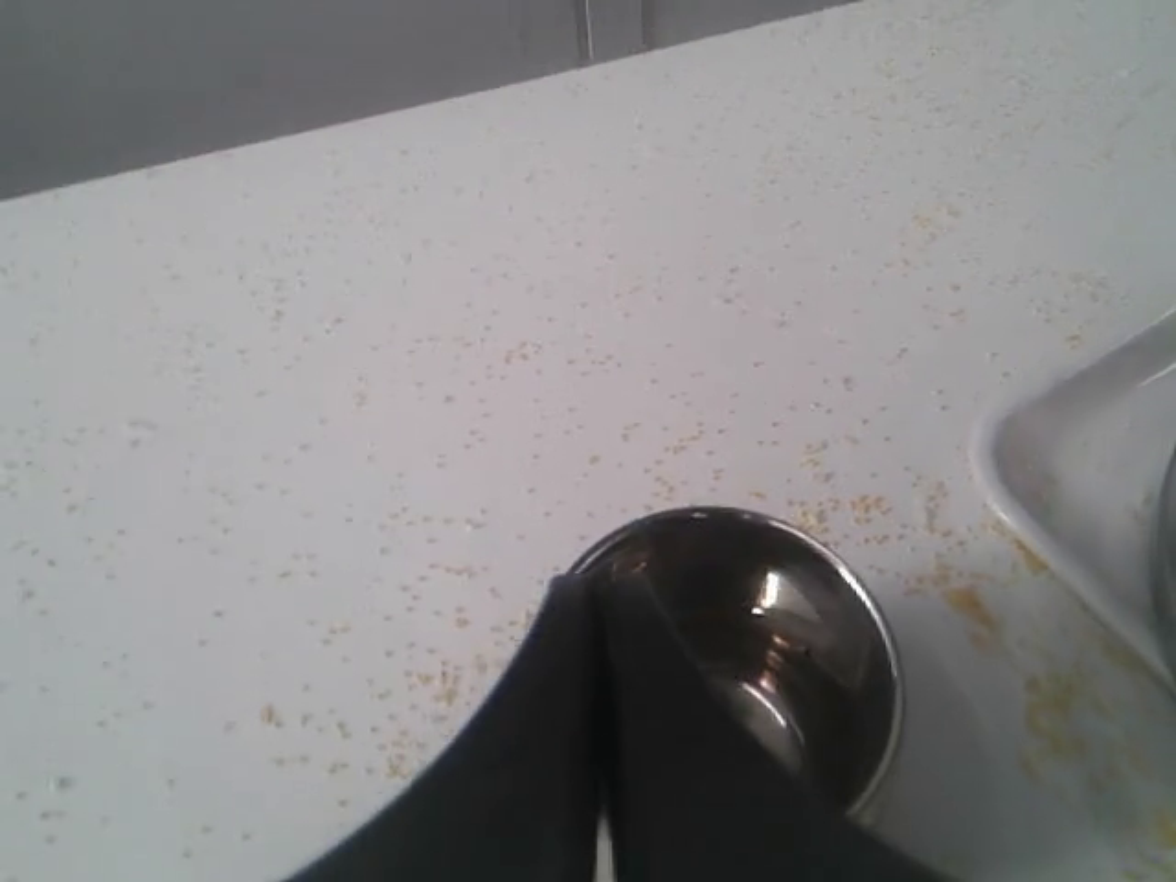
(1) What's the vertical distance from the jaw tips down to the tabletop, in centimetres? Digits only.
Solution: 12.2
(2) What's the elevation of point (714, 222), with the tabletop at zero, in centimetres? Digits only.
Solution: 0.0
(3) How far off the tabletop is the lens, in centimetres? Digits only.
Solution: 23.7
